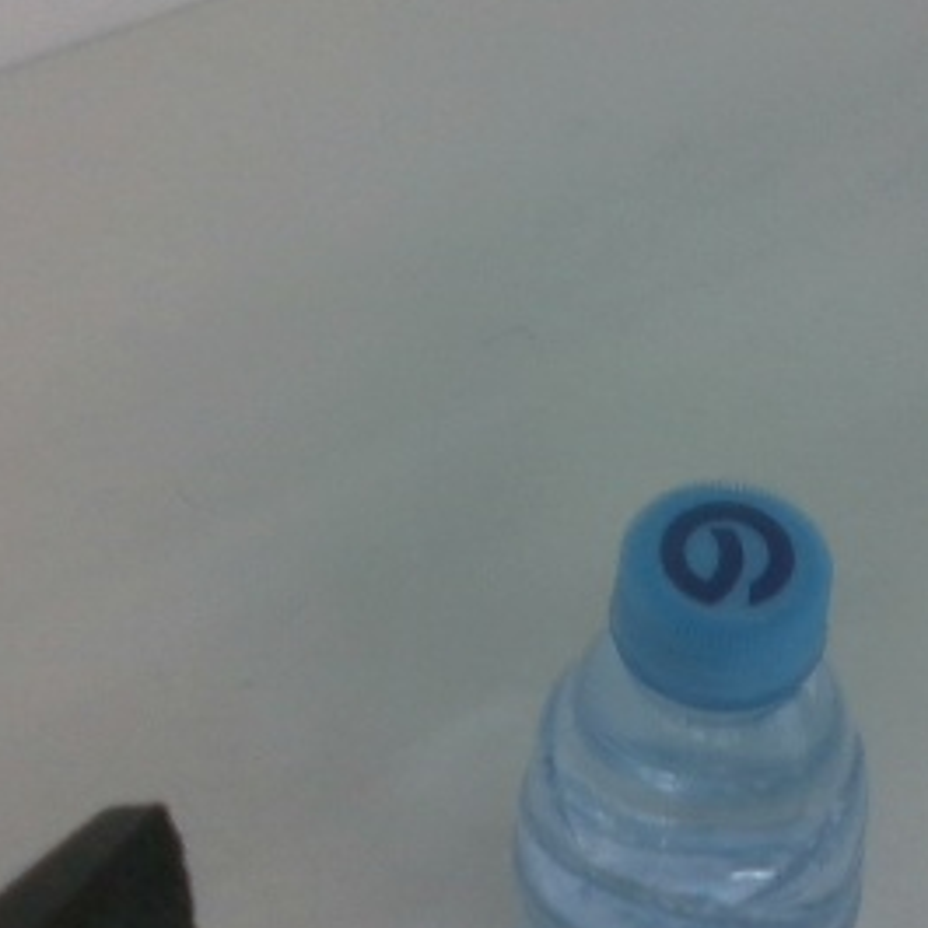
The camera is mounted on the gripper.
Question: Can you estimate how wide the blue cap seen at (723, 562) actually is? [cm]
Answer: My estimate is 3.0 centimeters.

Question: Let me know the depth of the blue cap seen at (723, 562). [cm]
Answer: The depth is 22.8 centimeters.

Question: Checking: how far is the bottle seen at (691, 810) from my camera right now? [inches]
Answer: Around 9.9 inches.

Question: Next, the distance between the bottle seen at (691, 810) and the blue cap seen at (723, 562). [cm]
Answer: It's about 4.7 centimeters.

